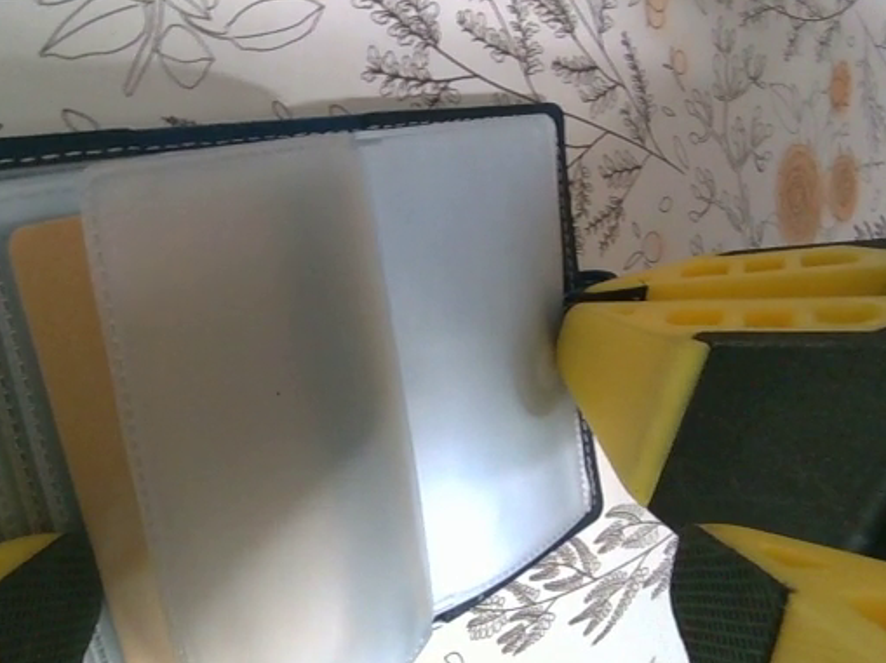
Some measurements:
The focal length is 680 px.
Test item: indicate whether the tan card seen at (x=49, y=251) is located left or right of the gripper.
left
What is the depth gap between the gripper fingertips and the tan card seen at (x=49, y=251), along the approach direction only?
about 10 millimetres
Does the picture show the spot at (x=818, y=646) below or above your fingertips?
below
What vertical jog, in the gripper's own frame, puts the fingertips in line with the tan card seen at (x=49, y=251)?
42 millimetres up
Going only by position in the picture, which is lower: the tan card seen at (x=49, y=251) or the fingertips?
the fingertips
